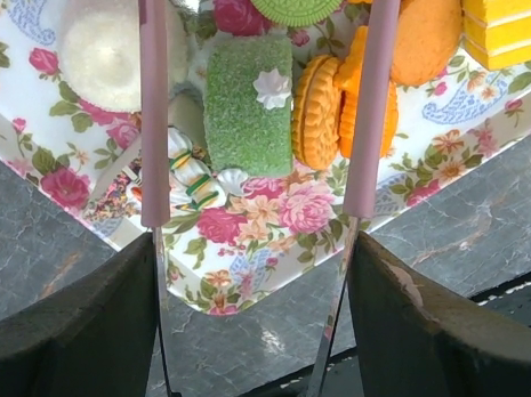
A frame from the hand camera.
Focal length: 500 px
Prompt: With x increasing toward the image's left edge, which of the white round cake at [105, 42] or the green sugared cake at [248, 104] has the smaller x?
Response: The green sugared cake.

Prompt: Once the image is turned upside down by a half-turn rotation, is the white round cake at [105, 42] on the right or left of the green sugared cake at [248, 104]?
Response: Right.

